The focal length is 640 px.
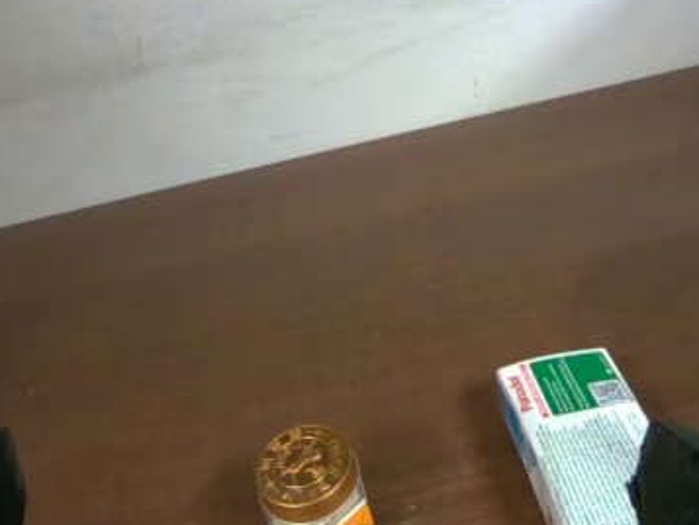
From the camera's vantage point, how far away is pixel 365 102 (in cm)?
61.2

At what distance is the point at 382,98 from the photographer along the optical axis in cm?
61.1

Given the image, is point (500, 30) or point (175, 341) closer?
point (175, 341)

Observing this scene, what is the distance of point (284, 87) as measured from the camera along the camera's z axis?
597mm

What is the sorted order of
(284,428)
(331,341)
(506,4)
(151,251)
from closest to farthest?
(284,428) → (331,341) → (151,251) → (506,4)

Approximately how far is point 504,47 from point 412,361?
1.200 ft

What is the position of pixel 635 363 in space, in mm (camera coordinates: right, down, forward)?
(143, 50, 324)

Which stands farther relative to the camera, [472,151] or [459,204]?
[472,151]

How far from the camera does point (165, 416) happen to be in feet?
1.191

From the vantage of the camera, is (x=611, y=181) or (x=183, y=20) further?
(x=183, y=20)

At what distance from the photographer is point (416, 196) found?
517 mm

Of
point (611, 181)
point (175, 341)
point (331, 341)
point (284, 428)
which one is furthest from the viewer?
point (611, 181)

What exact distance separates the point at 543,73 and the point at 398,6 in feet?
0.516

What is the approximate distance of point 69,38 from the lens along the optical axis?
0.559m

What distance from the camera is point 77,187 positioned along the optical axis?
0.637 metres

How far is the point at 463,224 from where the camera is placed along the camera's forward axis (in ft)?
1.531

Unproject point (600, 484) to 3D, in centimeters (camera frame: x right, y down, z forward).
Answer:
(9.3, 8.2, 24.1)

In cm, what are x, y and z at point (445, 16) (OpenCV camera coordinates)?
(8.8, -22.5, 57.3)

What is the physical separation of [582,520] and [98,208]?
550mm

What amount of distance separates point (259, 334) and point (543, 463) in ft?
0.676

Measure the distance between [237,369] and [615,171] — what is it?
31.5 centimetres

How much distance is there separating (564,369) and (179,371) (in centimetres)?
22.8

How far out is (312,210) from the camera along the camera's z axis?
1.756 ft
